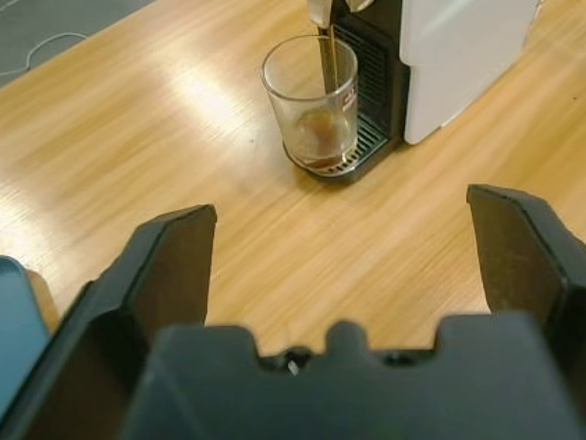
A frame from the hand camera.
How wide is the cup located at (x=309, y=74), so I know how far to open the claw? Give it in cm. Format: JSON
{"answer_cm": 6.4}
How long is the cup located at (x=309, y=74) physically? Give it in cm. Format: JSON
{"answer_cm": 10.6}
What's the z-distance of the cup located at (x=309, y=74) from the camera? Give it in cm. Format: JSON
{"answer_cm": 34.9}
